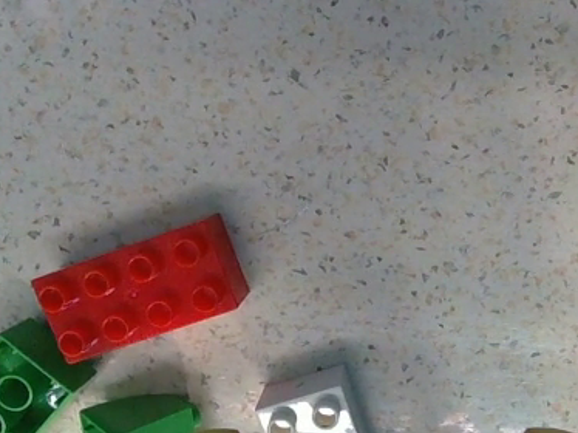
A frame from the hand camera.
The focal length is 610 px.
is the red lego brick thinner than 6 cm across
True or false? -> true
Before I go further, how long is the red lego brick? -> Estimated 6.5 cm.
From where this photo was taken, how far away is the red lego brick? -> Estimated at 19.9 cm.
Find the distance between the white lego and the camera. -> Approximately 20.8 cm.
